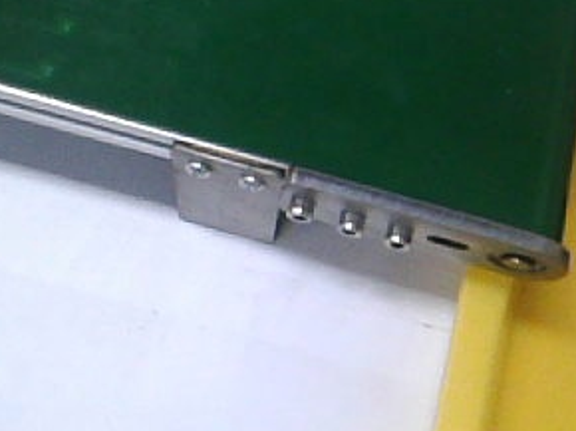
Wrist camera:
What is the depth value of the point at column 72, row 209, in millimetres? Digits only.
336
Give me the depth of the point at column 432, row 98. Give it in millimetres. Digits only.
280
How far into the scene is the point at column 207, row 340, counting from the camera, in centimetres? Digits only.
32.7
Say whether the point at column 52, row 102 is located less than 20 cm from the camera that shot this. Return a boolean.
False
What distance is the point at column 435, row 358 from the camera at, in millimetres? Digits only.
330
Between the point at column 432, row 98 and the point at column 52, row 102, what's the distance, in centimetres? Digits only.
10.8
